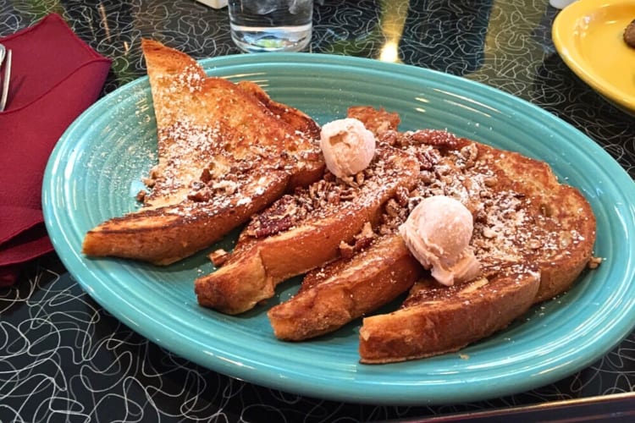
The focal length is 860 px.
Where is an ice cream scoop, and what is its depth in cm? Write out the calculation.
Pixel: (442, 238)
Endpoints: (423, 200), (461, 281)
Span in pixels = sqrt((461 - 423)**2 + (281 - 200)**2) = 89 px
Real span ~ 4.6 cm
Distance = focal length * real span / span in pixels = 860 * 4.6 / 89 = 44.4 cm
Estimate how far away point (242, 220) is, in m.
0.493
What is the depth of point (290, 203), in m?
0.504
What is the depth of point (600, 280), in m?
0.459
